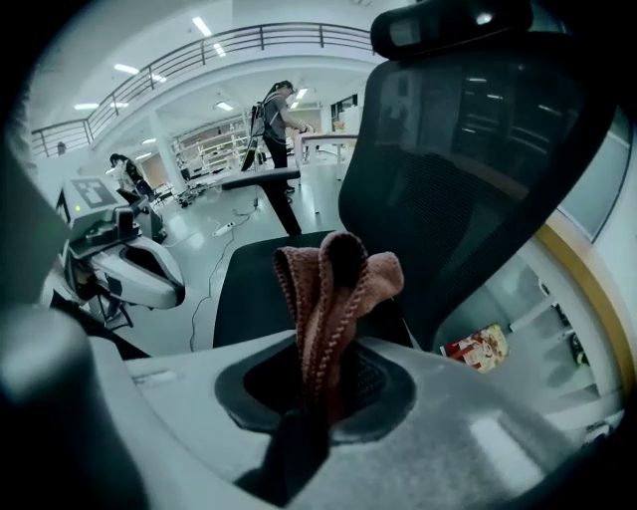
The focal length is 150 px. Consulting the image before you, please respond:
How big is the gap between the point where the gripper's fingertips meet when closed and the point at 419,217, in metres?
0.240

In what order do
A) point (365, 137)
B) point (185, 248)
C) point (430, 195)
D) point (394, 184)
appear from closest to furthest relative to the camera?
point (430, 195) < point (394, 184) < point (365, 137) < point (185, 248)

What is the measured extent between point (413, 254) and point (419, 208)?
7.9 centimetres

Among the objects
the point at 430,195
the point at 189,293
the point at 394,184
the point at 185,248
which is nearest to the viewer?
the point at 430,195

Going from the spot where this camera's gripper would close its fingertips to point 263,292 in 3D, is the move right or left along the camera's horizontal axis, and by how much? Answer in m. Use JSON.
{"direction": "left", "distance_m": 0.149}

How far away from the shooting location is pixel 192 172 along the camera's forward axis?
116.47 inches

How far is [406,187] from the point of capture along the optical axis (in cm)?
23.9

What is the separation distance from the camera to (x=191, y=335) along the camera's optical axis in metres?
0.704

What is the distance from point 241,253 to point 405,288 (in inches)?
20.46

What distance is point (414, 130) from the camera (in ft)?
0.645

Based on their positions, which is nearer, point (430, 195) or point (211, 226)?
point (430, 195)

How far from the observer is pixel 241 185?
15.62 inches

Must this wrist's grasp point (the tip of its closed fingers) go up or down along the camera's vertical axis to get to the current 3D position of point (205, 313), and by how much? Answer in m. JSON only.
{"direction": "down", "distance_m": 0.316}

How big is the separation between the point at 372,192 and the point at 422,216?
149 mm

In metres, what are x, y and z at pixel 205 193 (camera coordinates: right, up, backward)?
(-2.528, 1.402, -2.721)

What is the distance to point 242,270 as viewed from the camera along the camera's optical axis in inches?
17.84

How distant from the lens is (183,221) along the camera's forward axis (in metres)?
1.837

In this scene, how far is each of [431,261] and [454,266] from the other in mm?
40

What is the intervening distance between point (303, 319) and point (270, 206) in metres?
2.005

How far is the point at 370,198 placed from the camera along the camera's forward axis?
1.111ft

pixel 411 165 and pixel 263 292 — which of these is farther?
pixel 263 292

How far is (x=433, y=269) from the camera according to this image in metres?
0.203

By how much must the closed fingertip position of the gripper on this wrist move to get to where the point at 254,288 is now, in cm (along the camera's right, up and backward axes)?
(-17.9, -3.6, -29.7)

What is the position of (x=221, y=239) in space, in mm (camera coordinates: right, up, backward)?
(-1019, 182, -1395)

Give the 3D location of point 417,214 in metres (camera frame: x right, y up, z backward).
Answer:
(0.165, 0.072, -0.225)

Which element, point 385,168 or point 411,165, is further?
point 385,168
